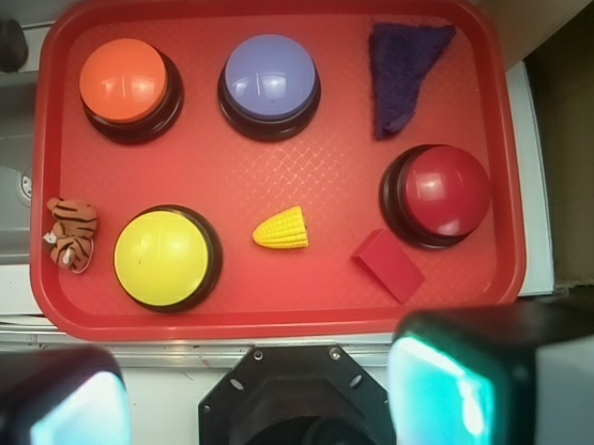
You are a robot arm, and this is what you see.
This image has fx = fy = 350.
The corn seen at (280, 230) sits 0.28 metres from the camera.
The purple cloth seen at (404, 60) appears at a camera distance of 0.31 metres.
The estimated depth of the tray seen at (291, 310) from the camera is 0.29 metres.
Looking through the camera, the red button seen at (433, 189) is about 0.28 metres away.
The spot at pixel (5, 291) sits 0.27 metres from the camera.
From where the picture was taken, the orange button seen at (127, 81) is about 0.26 metres away.
Of the plush tiger seen at (71, 232) and the red wedge block seen at (389, 263), the more remote from the camera is the red wedge block.
